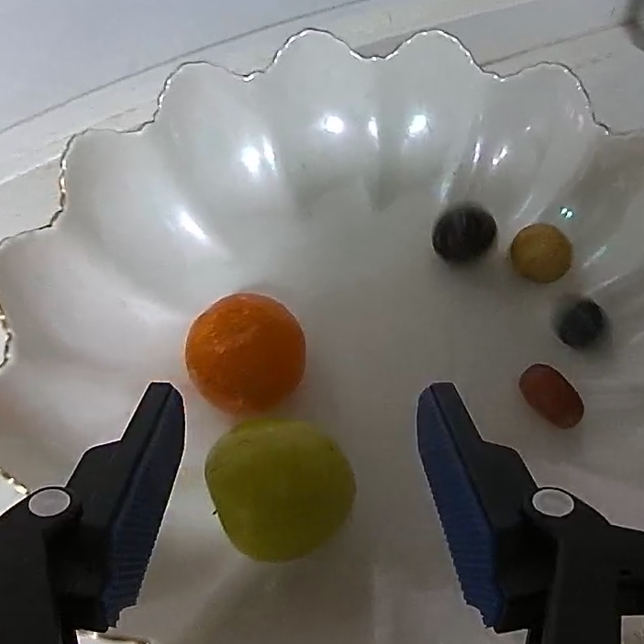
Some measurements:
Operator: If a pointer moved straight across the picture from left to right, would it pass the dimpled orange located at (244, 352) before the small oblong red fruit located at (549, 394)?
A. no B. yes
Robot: B. yes
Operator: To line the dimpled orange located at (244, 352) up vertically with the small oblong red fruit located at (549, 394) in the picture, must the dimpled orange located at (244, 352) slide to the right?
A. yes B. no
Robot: A. yes
